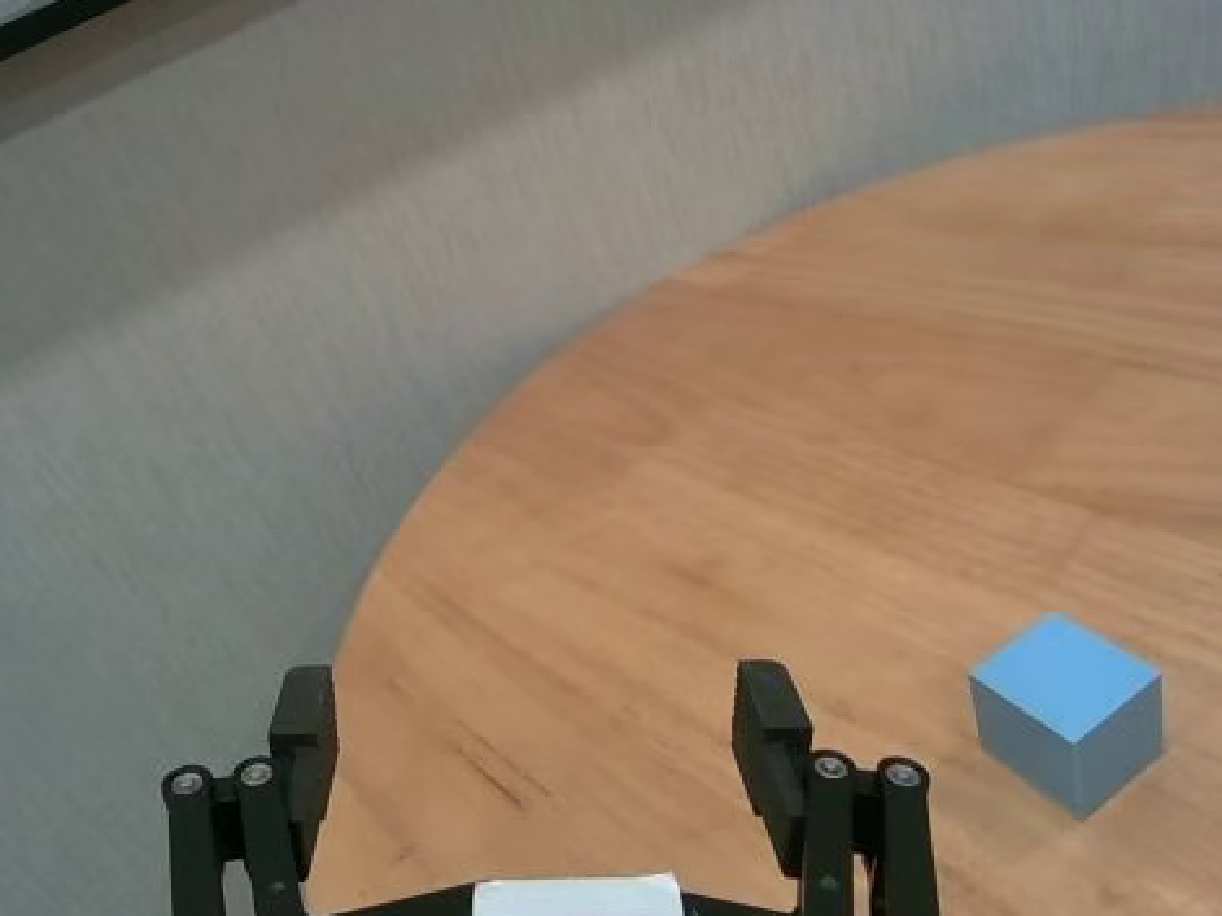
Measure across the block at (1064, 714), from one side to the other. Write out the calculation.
Actual size ~ 4.0 cm
Edge pixels: (1023, 775), (1112, 644)
Apparent size = sqrt((1112 - 1023)**2 + (775 - 644)**2) = 158 px
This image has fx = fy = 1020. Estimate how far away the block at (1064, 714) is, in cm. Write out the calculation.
Distance = focal length * actual size / apparent size = 1020 * 4.0 / 158 = 25.8 cm
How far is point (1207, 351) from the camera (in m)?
0.363
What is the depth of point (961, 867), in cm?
24.9
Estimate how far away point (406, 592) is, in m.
0.423
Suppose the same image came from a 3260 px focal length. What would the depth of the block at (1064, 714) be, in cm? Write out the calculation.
Distance = focal length * actual size / apparent size = 3260 * 4.0 / 158 = 82.5 cm
